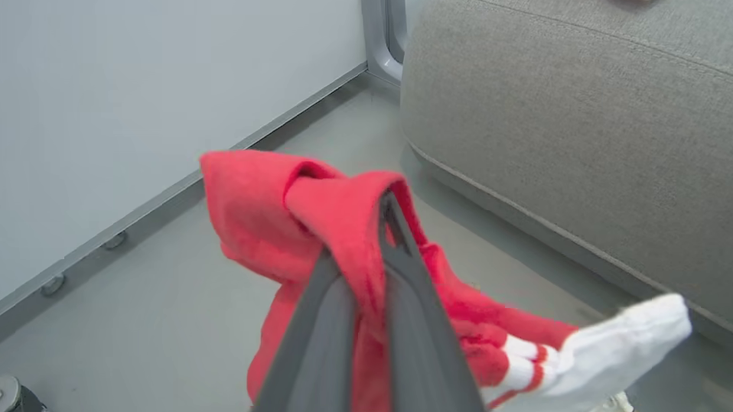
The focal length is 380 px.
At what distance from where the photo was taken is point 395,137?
0.707 m

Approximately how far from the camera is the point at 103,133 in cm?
44.9

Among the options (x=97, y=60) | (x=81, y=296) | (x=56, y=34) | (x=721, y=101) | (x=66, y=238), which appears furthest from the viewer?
(x=81, y=296)

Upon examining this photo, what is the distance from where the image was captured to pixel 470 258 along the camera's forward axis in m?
0.546

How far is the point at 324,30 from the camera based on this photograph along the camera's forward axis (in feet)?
2.035

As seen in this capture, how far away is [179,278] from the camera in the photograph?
56.0 cm

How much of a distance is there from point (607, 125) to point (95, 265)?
2.343 feet

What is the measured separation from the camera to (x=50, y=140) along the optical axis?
0.409m

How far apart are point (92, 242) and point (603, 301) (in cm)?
70.6

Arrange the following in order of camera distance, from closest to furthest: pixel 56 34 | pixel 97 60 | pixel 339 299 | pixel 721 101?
pixel 339 299 → pixel 721 101 → pixel 56 34 → pixel 97 60

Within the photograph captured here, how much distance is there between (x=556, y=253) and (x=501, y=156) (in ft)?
0.683

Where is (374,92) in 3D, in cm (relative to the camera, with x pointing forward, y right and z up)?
(79.4, 2.0, 24.8)

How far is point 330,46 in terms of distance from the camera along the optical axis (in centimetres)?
65.0

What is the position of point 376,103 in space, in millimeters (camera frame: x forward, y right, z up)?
(775, 24, 219)

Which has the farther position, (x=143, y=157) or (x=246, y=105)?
(x=246, y=105)

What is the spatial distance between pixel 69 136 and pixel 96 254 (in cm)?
25.4

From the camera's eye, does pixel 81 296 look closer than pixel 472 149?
No

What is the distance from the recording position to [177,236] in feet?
1.988

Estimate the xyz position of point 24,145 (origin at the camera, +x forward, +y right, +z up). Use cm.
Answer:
(39.2, -38.4, 6.7)

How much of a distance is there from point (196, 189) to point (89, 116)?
0.249m

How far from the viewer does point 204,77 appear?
0.509m

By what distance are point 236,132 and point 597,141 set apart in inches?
19.92

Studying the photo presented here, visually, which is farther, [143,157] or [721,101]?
[143,157]
